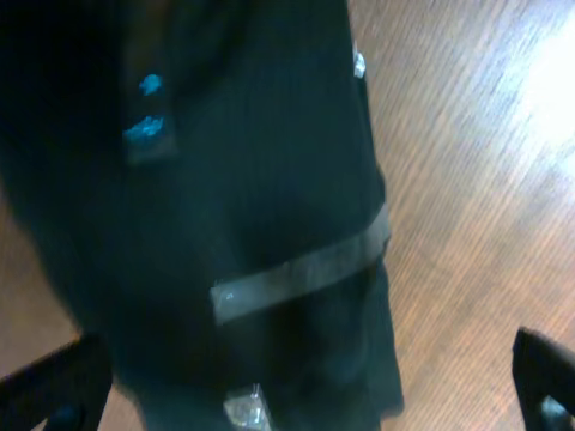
- How much further from the camera does pixel 441,67 appear to be than pixel 163,205 in millimetres? Tell me briefly.
- Around 38 millimeters deeper.
- Tell me the distance from the viewpoint to pixel 369,168. (in millimetres) Tell me briefly.
- Pixel 369,168 sits about 116 millimeters away.
- If I'm looking through this camera, how far away is pixel 221,244 in millimetres? Tell me briefly.
- It's about 108 millimeters away.
- Where along the depth axis is pixel 462,98, counting from the camera in millimetres? Tell me briefly.
- 144 millimeters from the camera.
- Pixel 163,205 is how far from pixel 101,178 in millimetres? Tell me briefly.
- ~18 millimeters
- What's the depth to pixel 104,335 in millimetres? Tell me briefly.
- It's 123 millimeters away.
- How far does the camera sit from pixel 101,178 in millimetres? Tell me briefly.
- 104 millimeters or so.
